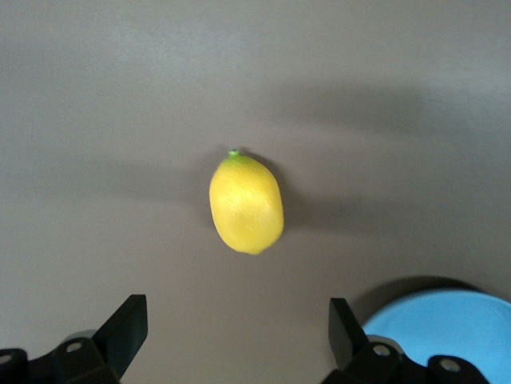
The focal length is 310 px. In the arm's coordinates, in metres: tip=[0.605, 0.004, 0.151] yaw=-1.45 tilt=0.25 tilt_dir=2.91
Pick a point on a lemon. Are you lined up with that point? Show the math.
Lemon: at (245, 202)
Spot straight below the gripper: (255, 233)
Error right in the picture: about -0.007 m
Error up in the picture: about 0.027 m
Picture right, in the arm's axes = (cos(yaw), sin(yaw)) = (cos(-1.45), sin(-1.45)) = (0.121, -0.993)
Picture up, in the arm's axes = (-sin(yaw), cos(yaw)) = (0.993, 0.121)
Move = error right * picture right + error up * picture up = -0.007 * (0.121, -0.993) + 0.027 * (0.993, 0.121) = (0.026, 0.010) m
Target = tip + move = (0.605, 0.004) + (0.026, 0.010) = (0.631, 0.014) m
Length of the move = sqrt(0.026^2 + 0.010^2) = 0.028 m
Lined up (within 0.02 m)? 0.028 >= 0.02, so no
